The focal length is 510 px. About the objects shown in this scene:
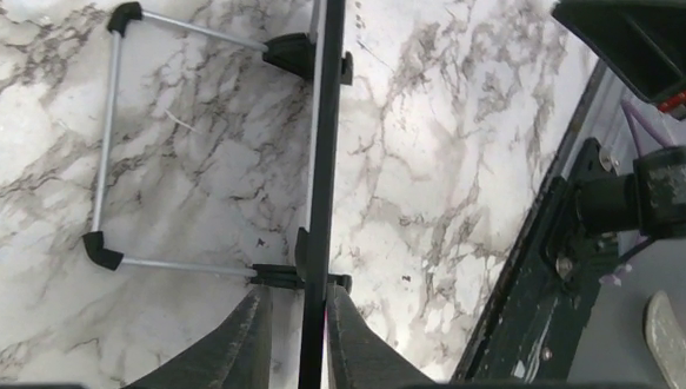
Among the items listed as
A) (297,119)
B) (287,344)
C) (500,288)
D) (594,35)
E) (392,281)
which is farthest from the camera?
(500,288)

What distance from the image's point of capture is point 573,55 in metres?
0.662

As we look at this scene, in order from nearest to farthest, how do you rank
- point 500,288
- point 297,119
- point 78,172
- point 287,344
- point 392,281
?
point 78,172, point 287,344, point 297,119, point 392,281, point 500,288

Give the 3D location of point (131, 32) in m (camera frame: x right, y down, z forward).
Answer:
(-0.129, -0.098, 0.311)

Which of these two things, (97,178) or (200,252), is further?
(200,252)

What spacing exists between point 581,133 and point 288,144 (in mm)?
426

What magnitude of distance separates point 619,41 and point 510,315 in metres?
0.278

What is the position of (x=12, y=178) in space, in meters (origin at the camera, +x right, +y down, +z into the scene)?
(-0.171, -0.008, 0.256)

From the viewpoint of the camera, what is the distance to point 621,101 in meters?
0.716

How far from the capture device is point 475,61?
52.8 cm

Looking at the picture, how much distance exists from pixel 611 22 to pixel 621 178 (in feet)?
1.020

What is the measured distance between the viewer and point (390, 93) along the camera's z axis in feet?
1.452

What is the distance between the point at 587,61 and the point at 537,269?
12.48 inches

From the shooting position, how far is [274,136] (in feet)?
1.188

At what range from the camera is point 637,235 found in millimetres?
668

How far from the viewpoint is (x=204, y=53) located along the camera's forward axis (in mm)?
340

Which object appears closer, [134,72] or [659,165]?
[134,72]

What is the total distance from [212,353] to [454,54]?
18.47 inches

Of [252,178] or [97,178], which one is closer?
[97,178]

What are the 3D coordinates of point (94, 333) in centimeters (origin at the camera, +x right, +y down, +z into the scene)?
(-13.5, 7.5, 26.5)

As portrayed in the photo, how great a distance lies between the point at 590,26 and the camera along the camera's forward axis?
297 mm

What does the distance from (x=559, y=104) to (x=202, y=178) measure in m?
0.465

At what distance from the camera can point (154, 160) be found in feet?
0.999
